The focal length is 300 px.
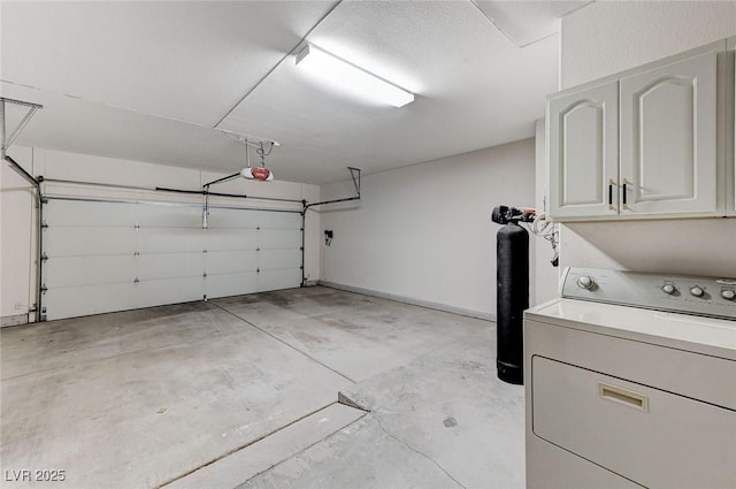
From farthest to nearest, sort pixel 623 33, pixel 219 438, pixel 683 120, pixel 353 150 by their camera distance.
pixel 353 150
pixel 219 438
pixel 623 33
pixel 683 120

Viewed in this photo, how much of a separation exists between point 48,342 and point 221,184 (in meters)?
3.86

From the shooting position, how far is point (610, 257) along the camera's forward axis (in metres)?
1.60

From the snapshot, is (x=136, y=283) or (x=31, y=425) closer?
(x=31, y=425)

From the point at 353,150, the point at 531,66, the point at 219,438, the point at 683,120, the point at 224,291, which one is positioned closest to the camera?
the point at 683,120

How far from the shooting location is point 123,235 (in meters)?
5.47

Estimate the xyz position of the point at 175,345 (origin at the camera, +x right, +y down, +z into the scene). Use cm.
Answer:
(-238, 125, 370)

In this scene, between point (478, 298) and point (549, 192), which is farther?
point (478, 298)

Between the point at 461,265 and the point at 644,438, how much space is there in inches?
160

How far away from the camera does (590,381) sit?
44.3 inches

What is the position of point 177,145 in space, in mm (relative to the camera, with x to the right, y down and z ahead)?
(-2889, -1501, 4543)

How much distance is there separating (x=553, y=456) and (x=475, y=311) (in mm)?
3728

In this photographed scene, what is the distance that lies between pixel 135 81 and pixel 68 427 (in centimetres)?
276

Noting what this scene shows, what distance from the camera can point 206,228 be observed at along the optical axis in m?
6.43

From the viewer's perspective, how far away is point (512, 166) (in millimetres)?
4398

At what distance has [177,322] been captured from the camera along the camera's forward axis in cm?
469

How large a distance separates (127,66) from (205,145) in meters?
2.21

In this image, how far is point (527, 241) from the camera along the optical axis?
2.70 meters

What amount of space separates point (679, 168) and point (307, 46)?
2.18 meters

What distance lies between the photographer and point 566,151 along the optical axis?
154cm

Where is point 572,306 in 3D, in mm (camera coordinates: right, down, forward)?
(966, 294, 1416)

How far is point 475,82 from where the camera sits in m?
2.61

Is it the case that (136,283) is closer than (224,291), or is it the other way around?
(136,283)
